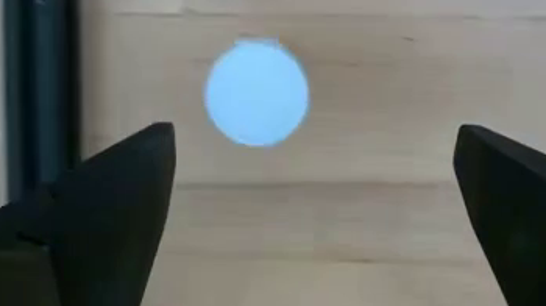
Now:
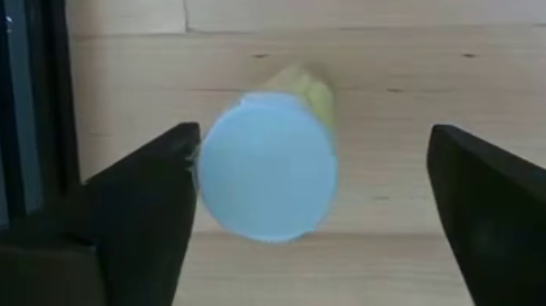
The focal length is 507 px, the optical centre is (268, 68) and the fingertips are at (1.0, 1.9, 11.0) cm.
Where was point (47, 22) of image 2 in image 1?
[68, 1]
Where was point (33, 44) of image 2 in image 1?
[56, 16]
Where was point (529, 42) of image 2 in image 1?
[455, 30]
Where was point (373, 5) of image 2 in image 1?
out of view
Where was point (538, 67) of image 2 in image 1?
[460, 49]
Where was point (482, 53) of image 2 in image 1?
[418, 37]
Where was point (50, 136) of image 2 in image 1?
[64, 99]
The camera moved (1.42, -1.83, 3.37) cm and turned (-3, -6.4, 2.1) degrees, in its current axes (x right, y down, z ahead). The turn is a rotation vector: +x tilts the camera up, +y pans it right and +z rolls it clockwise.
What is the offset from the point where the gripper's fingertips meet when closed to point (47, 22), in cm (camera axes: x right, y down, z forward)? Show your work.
Match in image 1: (68, 1)
Lens distortion: small
With the camera's turn undone = (68, 1) rotated by (3, 6.4, -2.1) degrees = (127, -17)
Shift in x = 127 - 47 = 80 px
Pixels from centre = 127 - 268 = -141 px
Depth = (focal length * move right - pixels from centre * move ahead) / shift = (507 * 1.42 - (-141) * 3.37) / 80 = (719.94 - (-475.17)) / 80 = 1195.11 / 80 = 14.9 cm
Right of the camera = (x - centre x) * depth / focal length = (47 - 268) * 14.9 / 507 = -6.5 cm
Down from the camera = (y - centre y) * depth / focal length = (22 - 68) * 14.9 / 507 = -1.4 cm
Offset = (right, down, depth) - fingertips = (-6.5, -1.4, 14.9) - (1.0, 1.9, 11.0) = (-7.5, -3.3, 3.9) cm
Would closing now pinch that exact spot? no
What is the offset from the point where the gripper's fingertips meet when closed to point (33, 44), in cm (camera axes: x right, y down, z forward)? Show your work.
Match in image 1: (56, 16)
Lens distortion: small
With the camera's turn undone = (56, 16) rotated by (3, 6.4, -2.1) degrees = (117, -2)
Shift in x = 117 - 33 = 84 px
Pixels from centre = 117 - 268 = -151 px
Depth = (focal length * move right - pixels from centre * move ahead) / shift = (507 * 1.42 - (-151) * 3.37) / 84 = (719.94 - (-508.87)) / 84 = 1228.81 / 84 = 14.6 cm
Right of the camera = (x - centre x) * depth / focal length = (33 - 268) * 14.6 / 507 = -6.8 cm
Down from the camera = (y - centre y) * depth / focal length = (44 - 68) * 14.6 / 507 = -0.7 cm
Offset = (right, down, depth) - fingertips = (-6.8, -0.7, 14.6) - (1.0, 1.9, 11.0) = (-7.8, -2.6, 3.6) cm
Would closing now pinch that exact spot? no
